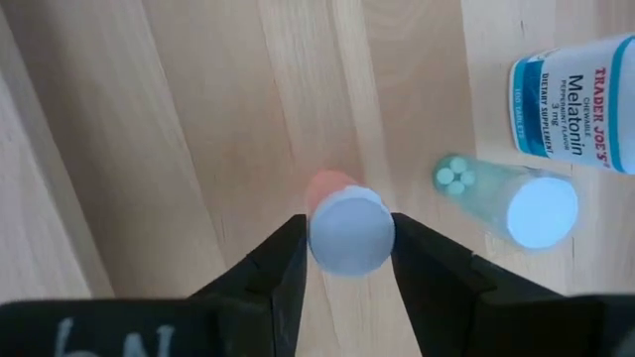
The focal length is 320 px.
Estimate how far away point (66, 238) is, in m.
0.112
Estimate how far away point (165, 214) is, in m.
0.159
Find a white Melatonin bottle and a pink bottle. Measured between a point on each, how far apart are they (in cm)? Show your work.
White Melatonin bottle: at (581, 99), depth: about 12.1 cm
Pink bottle: at (341, 228), depth: about 9.7 cm
Difference across the image: about 10.3 cm
Depth difference = 12.1 - 9.7 = 2.4 cm
Straight-line distance = sqrt(difference across the image^2 + depth difference^2) = sqrt(10.3^2 + 2.4^2) = 10.6 cm
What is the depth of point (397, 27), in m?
0.150
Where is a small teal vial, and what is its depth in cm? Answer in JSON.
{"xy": [506, 198], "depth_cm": 11.1}
